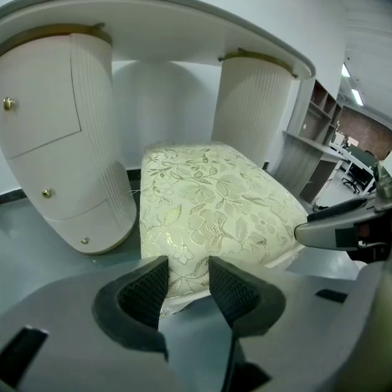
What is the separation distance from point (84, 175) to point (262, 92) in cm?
59.7

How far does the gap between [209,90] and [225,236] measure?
0.834 metres

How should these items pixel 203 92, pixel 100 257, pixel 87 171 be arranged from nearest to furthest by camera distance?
pixel 87 171 → pixel 100 257 → pixel 203 92

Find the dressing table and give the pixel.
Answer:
(147,19)

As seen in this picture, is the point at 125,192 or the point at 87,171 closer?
the point at 87,171

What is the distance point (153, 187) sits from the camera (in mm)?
157

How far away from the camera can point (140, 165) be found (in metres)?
0.796

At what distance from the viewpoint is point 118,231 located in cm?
43.9

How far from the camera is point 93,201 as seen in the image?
313 mm

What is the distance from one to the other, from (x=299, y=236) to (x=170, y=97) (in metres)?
0.802

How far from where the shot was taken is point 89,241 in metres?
0.360

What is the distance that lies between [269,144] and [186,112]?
19.80 inches

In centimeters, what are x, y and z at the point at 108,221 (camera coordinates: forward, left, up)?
(38.7, 31.0, -9.2)

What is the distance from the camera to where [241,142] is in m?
0.460

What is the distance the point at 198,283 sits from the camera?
0.352ft

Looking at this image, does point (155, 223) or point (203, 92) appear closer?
point (155, 223)

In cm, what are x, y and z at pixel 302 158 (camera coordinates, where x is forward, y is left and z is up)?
(92.3, -94.9, 33.7)

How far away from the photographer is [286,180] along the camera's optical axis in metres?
1.126
